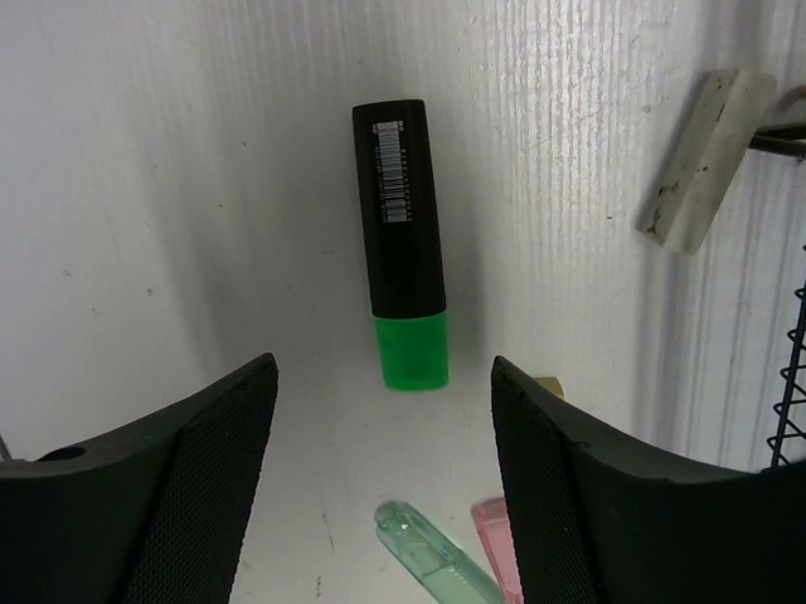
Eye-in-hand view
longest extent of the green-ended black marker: 10 cm
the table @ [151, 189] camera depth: 18 cm
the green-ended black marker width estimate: 3 cm
